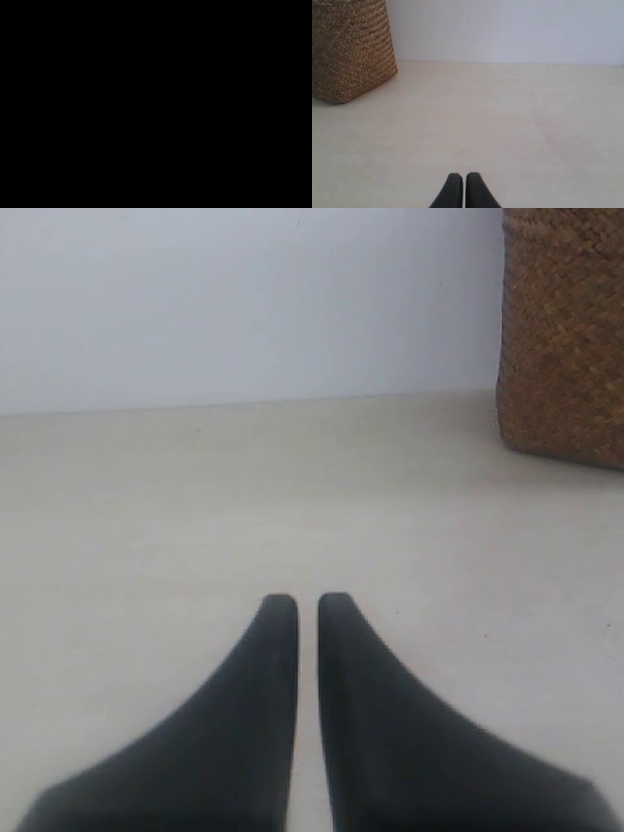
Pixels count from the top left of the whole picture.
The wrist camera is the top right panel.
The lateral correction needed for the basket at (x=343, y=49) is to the left.
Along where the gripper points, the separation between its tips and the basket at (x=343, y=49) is 0.357 meters.
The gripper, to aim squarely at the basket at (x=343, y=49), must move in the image up.
